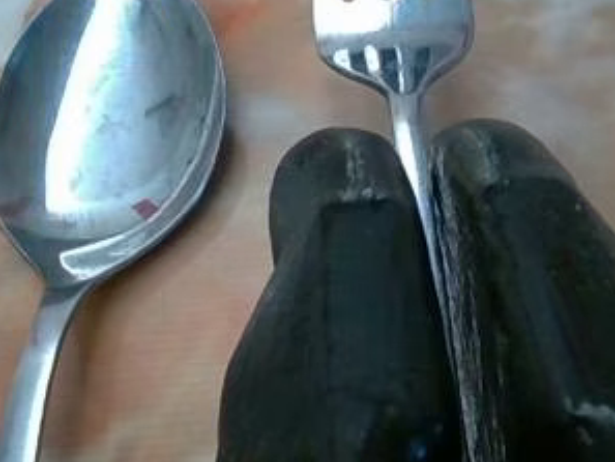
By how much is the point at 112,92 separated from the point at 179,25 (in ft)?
0.056

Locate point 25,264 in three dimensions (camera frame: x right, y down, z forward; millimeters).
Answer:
(-42, 5, 127)

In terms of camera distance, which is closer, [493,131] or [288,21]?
[493,131]

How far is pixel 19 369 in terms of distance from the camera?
110 millimetres

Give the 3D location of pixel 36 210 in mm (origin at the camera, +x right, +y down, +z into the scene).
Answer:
(-37, -3, 117)

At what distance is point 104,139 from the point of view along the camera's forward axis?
0.383 feet

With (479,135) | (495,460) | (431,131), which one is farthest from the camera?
(431,131)

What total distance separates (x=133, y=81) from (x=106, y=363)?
4.0cm

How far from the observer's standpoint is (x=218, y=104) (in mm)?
129

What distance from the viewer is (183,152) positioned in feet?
0.396

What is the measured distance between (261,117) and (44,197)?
1.49 inches

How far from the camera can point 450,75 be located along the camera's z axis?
5.48 inches

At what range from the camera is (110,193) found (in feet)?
0.375

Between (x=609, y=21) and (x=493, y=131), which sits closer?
(x=493, y=131)

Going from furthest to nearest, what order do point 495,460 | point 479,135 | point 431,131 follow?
point 431,131, point 479,135, point 495,460

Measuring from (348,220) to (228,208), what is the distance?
0.044 m

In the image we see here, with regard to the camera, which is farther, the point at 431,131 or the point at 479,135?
the point at 431,131

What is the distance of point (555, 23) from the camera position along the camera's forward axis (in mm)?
147

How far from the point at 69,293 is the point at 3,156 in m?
0.025

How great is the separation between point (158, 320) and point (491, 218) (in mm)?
53

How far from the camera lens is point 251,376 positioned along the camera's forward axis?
76 millimetres

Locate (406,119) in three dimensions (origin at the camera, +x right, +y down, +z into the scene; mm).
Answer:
(15, -17, 124)

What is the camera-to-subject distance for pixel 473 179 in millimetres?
90
